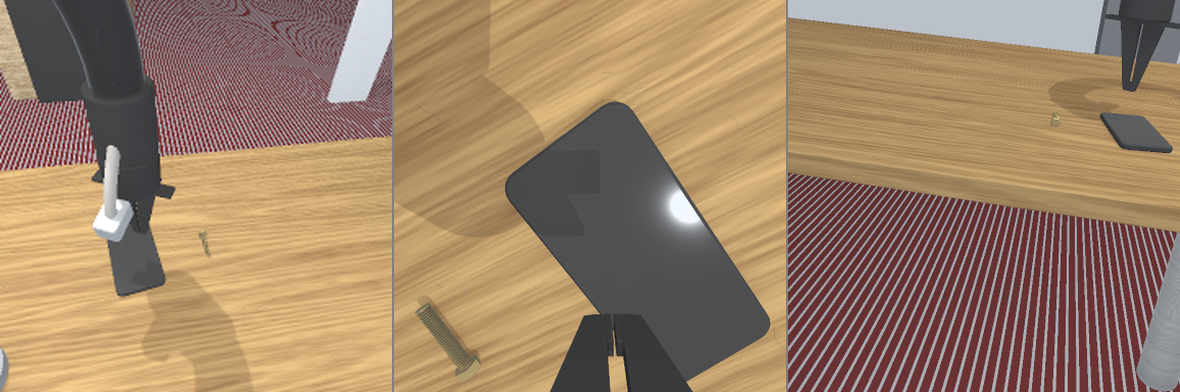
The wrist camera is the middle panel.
> Would moving the gripper 0.1 m in its pointing direction leave it still before the phone? True or false?
False.
> How far vertically does the phone sit from the gripper's forward line, in the gripper's own frame?
Nudge it 0.01 m up.
